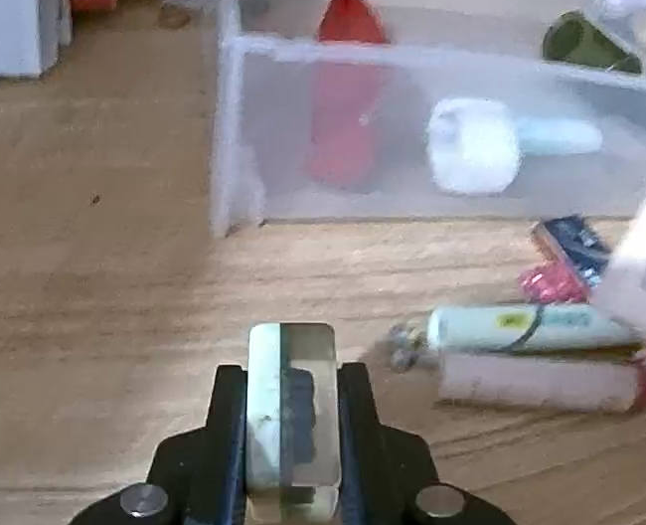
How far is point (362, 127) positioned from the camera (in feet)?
0.640

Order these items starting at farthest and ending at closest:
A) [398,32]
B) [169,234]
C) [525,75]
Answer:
[398,32], [169,234], [525,75]

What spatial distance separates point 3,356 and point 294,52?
0.127 metres

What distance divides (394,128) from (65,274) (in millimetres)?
121

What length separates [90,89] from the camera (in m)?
0.269

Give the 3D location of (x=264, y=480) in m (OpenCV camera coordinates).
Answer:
(-0.009, 0.037, 0.098)

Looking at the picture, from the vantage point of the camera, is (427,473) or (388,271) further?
(388,271)

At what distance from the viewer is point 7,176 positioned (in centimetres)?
22.1

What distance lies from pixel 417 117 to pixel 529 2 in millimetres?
201

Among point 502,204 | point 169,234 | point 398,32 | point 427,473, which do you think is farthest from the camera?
point 398,32

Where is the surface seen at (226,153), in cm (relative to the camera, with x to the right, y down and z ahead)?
(-3.0, -3.4, 18.8)

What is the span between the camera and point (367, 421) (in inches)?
3.87

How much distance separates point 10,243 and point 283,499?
151 millimetres

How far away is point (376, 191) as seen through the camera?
0.221m

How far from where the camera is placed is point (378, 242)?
0.749ft

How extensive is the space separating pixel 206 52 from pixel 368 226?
0.478 ft

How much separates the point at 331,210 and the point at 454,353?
2.87 inches

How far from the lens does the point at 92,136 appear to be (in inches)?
9.67

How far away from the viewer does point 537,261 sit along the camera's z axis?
0.235 meters

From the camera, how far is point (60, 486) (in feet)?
0.474

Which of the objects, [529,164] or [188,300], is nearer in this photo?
[188,300]

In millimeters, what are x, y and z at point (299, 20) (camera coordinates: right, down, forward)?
(-12, -134, 321)

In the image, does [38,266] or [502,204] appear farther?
[502,204]
